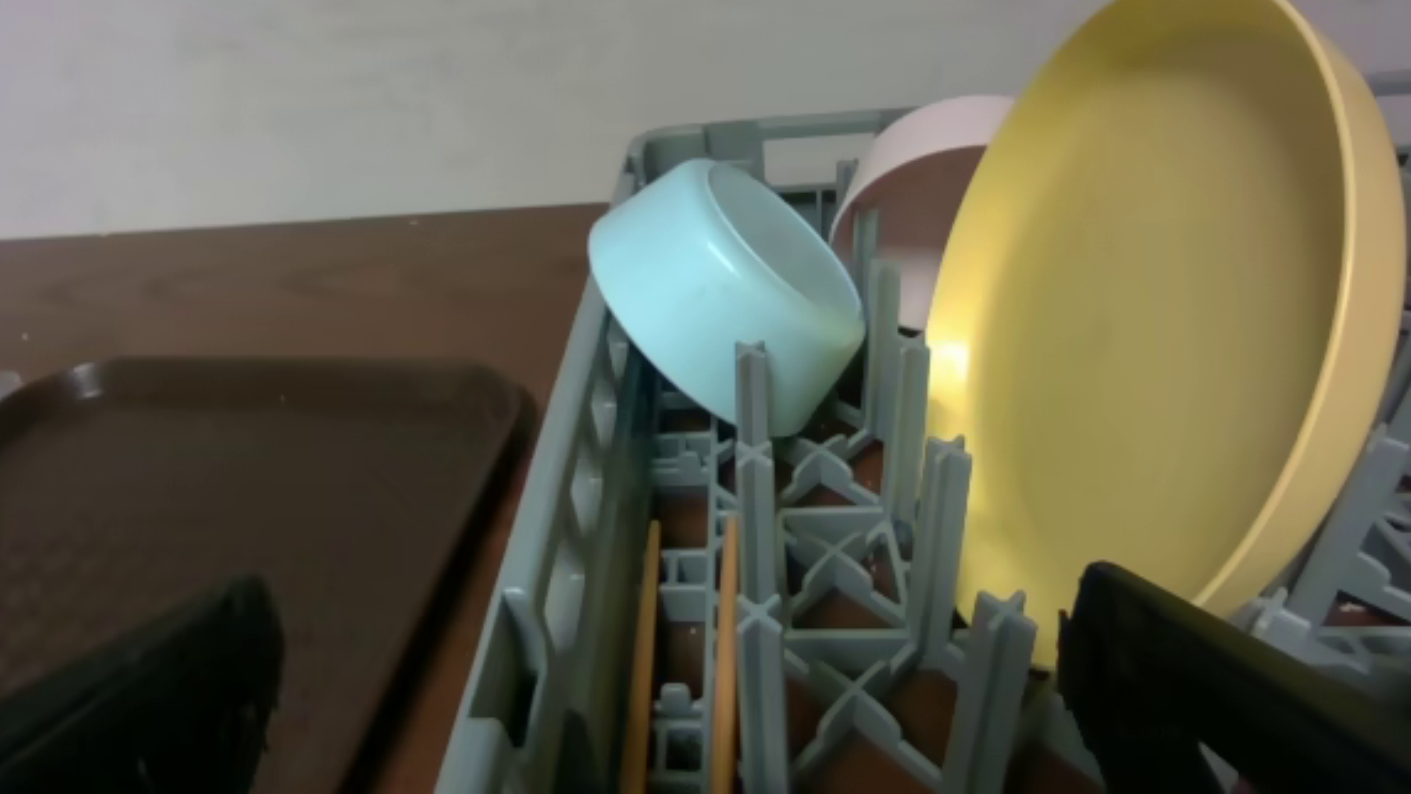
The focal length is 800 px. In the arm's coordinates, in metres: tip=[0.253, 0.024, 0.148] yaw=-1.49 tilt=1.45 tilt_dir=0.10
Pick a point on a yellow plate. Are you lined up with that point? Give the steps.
Yellow plate: at (1168, 309)
Where the gripper would land if lowered vertically: below the image
Offset right in the image ≈ 0.134 m
Offset up in the image ≈ 0.129 m
Image right, in the arm's axes = (cos(yaw), sin(yaw)) = (cos(-1.49), sin(-1.49)) = (0.081, -0.997)
Image up, in the arm's axes = (-sin(yaw), cos(yaw)) = (0.997, 0.081)
Move = offset right × image right + offset up × image up = 0.134 × (0.081, -0.997) + 0.129 × (0.997, 0.081) = (0.139, -0.123) m
New position = tip + move = (0.253, 0.024) + (0.139, -0.123) = (0.392, -0.099) m
Length of the move = √(0.139² + (-0.123)²) = 0.186 m
Lined up (within 0.02 m)? 0.186 ≥ 0.02, so no
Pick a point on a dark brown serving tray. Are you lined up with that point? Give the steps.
Dark brown serving tray: at (154, 477)
Where the gripper would land if lowered vertically: below the image
Offset right in the image ≈ -0.264 m
Offset up in the image ≈ 0.229 m
Image right, in the arm's axes = (cos(yaw), sin(yaw)) = (cos(-1.49), sin(-1.49)) = (0.081, -0.997)
Image up, in the arm's axes = (-sin(yaw), cos(yaw)) = (0.997, 0.081)
Move = offset right × image right + offset up × image up = -0.264 × (0.081, -0.997) + 0.229 × (0.997, 0.081) = (0.207, 0.282) m
New position = tip + move = (0.253, 0.024) + (0.207, 0.282) = (0.460, 0.306) m
Length of the move = √(0.207² + 0.282²) = 0.350 m
Lined up (within 0.02 m)? 0.350 ≥ 0.02, so no
